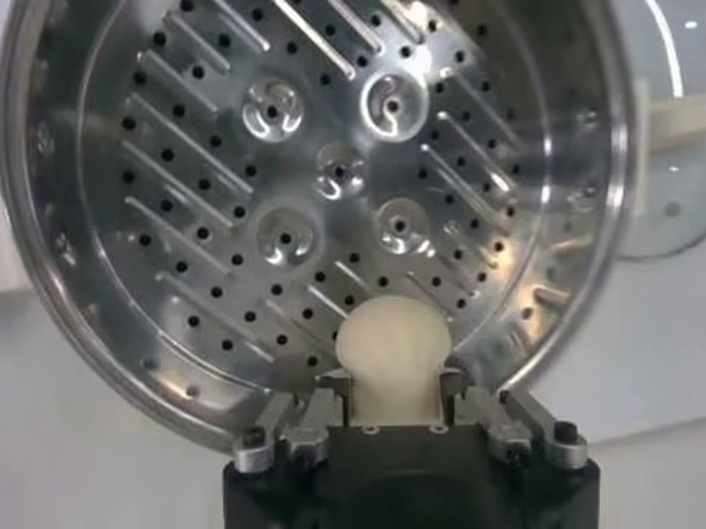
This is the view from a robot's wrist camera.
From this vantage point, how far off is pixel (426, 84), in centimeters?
28.2 cm
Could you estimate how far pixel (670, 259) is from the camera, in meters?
0.526 m
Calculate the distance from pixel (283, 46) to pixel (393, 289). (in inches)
6.1 in
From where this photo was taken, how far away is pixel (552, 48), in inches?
10.0 in
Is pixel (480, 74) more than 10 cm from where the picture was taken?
Yes
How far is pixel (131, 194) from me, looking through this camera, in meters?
0.264 m
